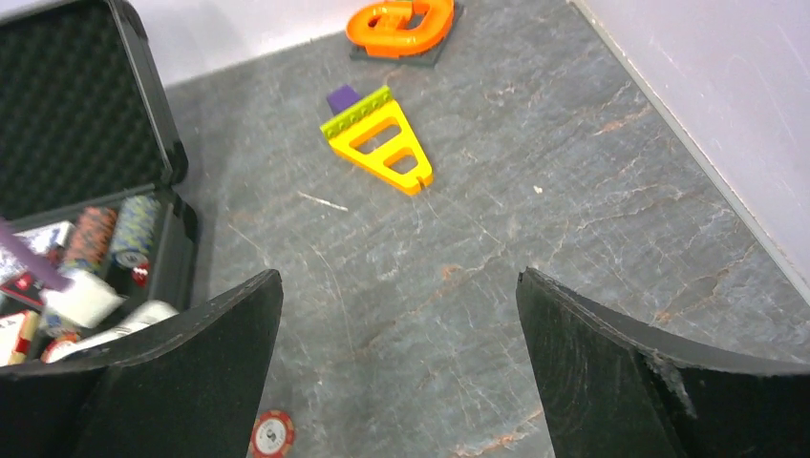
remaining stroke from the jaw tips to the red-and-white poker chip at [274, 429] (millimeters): 7
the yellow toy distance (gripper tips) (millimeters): 378
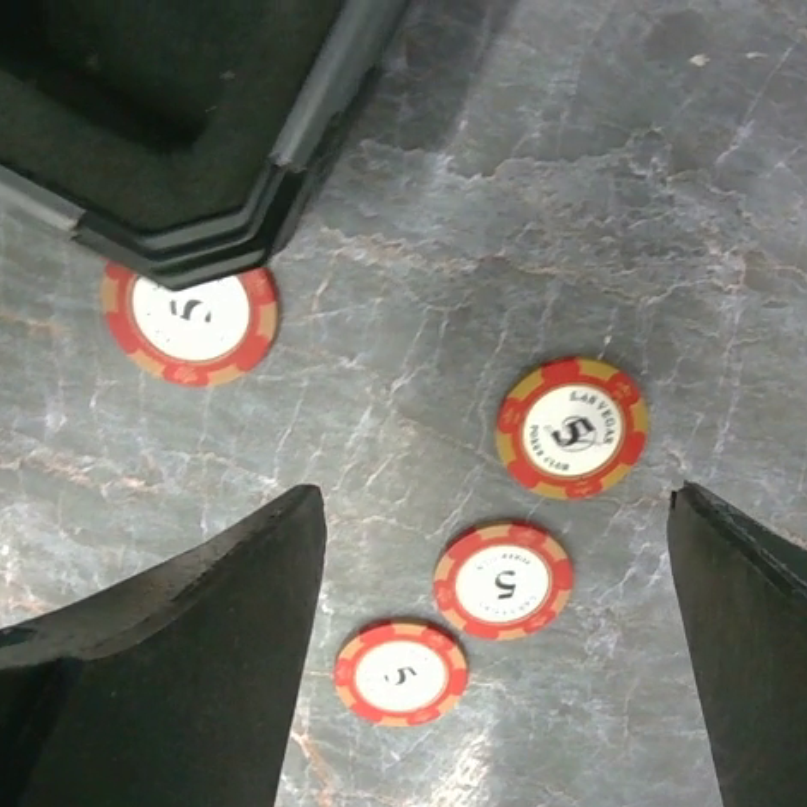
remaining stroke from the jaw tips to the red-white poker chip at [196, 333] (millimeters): 44
